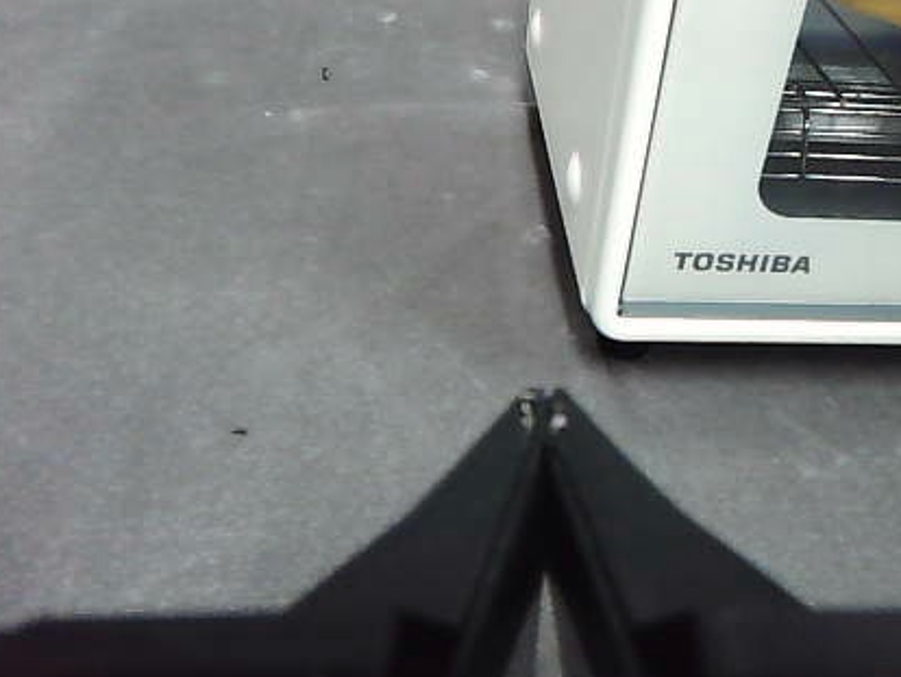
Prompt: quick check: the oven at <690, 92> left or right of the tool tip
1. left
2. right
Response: 2

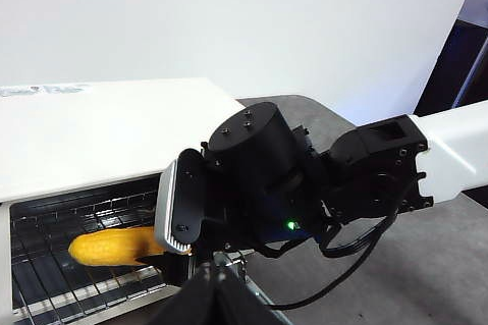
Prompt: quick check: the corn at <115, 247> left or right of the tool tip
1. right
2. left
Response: 2

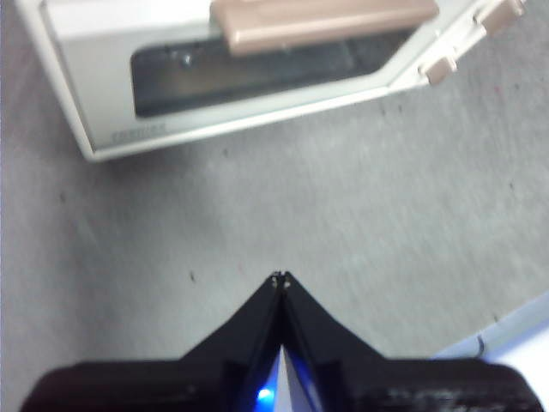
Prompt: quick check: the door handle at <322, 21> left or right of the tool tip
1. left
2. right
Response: 2

